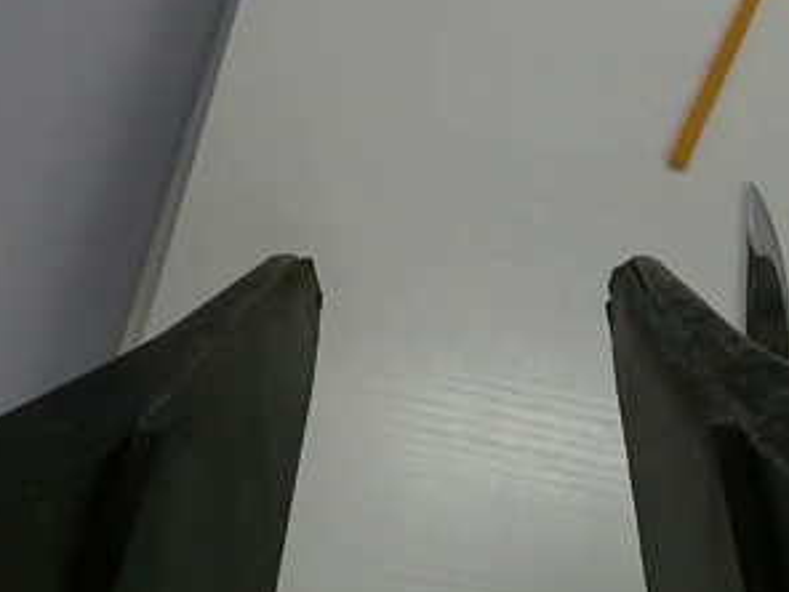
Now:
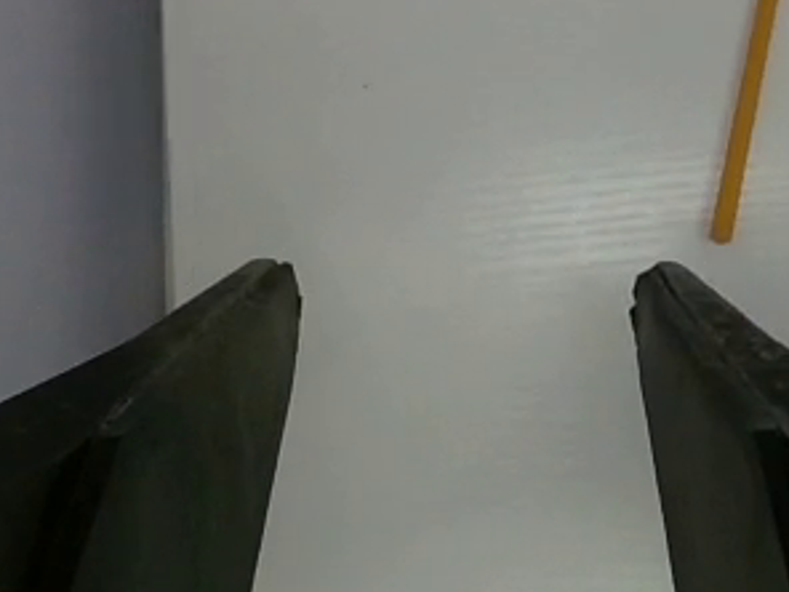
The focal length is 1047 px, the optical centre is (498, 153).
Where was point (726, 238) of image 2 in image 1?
[681, 167]
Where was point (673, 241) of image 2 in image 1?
[638, 163]
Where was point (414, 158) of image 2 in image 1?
[442, 53]
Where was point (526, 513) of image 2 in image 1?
[461, 351]
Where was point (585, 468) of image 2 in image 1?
[521, 323]
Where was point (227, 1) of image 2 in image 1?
out of view
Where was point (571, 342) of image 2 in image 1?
[535, 220]
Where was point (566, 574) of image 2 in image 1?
[482, 410]
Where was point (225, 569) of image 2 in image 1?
on the gripper
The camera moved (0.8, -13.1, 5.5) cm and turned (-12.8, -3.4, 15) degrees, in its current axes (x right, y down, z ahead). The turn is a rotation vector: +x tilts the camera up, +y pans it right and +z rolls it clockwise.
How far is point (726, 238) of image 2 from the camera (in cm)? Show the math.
In image 1: (681, 167)
Lens distortion: small
Without the rotation = (681, 167) rotated by (12.8, 3.4, -15) degrees = (717, -128)
Disparity in y = -128 - 238 = -366 px
Pixels from centre = -128 - 153 = -281 px
Depth = (focal length * move down - pixels from centre * move ahead) / disparity = (1047 * (-13.1) - (-281) * 5.5) / (-366) = (-13715.7 - (-1545.5)) / (-366) = -12170.2 / (-366) = 33.3 cm
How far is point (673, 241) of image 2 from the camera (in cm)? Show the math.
In image 1: (638, 163)
Lens distortion: small
Without the rotation = (638, 163) rotated by (12.8, 3.4, -15) degrees = (672, -120)
Disparity in y = -120 - 241 = -361 px
Pixels from centre = -120 - 153 = -273 px
Depth = (focal length * move down - pixels from centre * move ahead) / disparity = (1047 * (-13.1) - (-273) * 5.5) / (-361) = (-13715.7 - (-1501.5)) / (-361) = -12214.2 / (-361) = 33.8 cm
